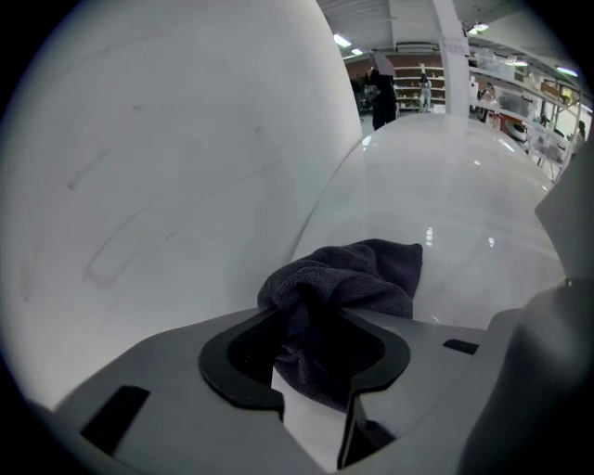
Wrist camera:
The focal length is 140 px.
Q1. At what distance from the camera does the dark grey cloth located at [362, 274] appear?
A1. 9.7 centimeters

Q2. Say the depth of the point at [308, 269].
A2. 9.6 centimeters

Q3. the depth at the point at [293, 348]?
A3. 8.7 centimeters

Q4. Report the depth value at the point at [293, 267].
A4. 10.1 centimeters

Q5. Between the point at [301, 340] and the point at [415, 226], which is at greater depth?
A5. The point at [415, 226]

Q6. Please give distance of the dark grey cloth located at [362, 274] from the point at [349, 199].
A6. 14.2 centimeters

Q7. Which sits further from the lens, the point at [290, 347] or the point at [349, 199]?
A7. The point at [349, 199]

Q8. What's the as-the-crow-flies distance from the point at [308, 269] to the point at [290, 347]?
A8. 6.0 centimeters

